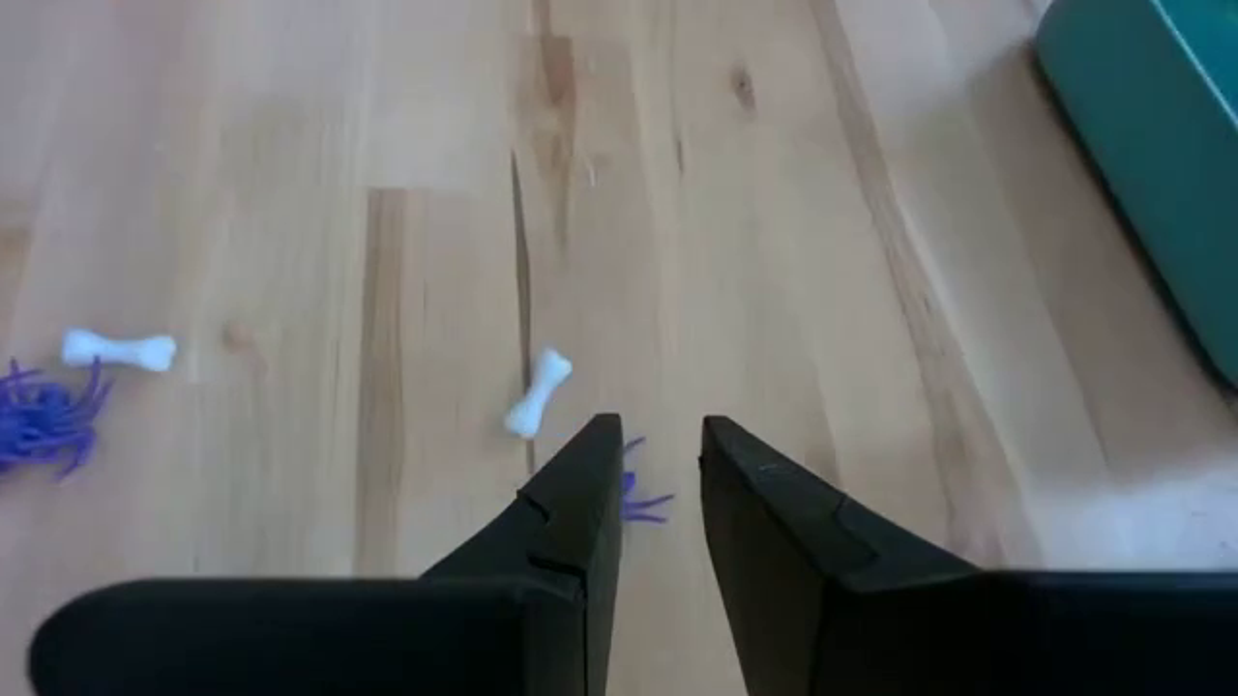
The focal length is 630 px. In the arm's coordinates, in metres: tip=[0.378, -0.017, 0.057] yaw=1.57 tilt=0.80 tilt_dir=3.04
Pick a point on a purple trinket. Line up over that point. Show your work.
Purple trinket: at (639, 505)
Where the gripper would land: (628, 513)
Offset right in the picture ≈ 0.003 m
Offset up in the picture ≈ 0.003 m
Picture right, in the arm's axes = (cos(yaw), sin(yaw)) = (cos(1.57), sin(1.57)) = (0.001, 1.000)
Picture up, in the arm's axes = (-sin(yaw), cos(yaw)) = (-1.000, 0.001)
Move = offset right · picture right + offset up · picture up = 0.003 · (0.001, 1.000) + 0.003 · (-1.000, 0.001) = (-0.003, 0.003) m
New position = tip + move = (0.378, -0.017) + (-0.003, 0.003) = (0.375, -0.014) m
Length of the move = √((-0.003)² + 0.003²) = 0.004 m
Lined up to begin with (within 0.02 m)? 0.004 < 0.02, so yes
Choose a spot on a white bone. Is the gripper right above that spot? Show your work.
White bone: at (538, 393)
Where the gripper would land: (628, 513)
Offset right in the picture ≈ -0.024 m
Offset up in the picture ≈ 0.031 m
Picture right, in the arm's axes = (cos(yaw), sin(yaw)) = (cos(1.57), sin(1.57)) = (0.001, 1.000)
Picture up, in the arm's axes = (-sin(yaw), cos(yaw)) = (-1.000, 0.001)
Move = offset right · picture right + offset up · picture up = -0.024 · (0.001, 1.000) + 0.031 · (-1.000, 0.001) = (-0.031, -0.024) m
New position = tip + move = (0.378, -0.017) + (-0.031, -0.024) = (0.347, -0.041) m
Length of the move = √((-0.031)² + (-0.024)²) = 0.039 m
Lined up (within 0.02 m)? 0.039 ≥ 0.02, so no
